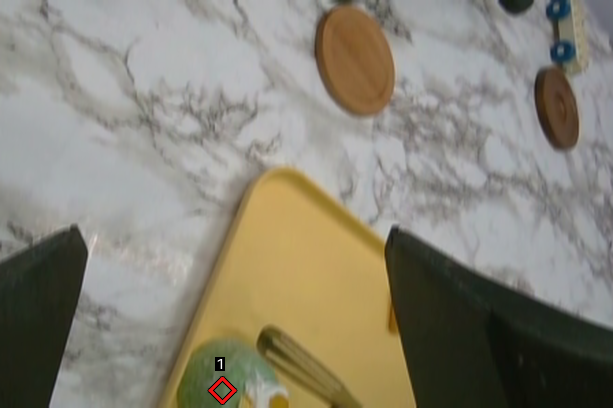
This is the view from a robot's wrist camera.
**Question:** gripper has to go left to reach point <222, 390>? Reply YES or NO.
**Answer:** YES.

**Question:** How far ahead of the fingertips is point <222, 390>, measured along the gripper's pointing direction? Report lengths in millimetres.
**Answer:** 10 millimeters.

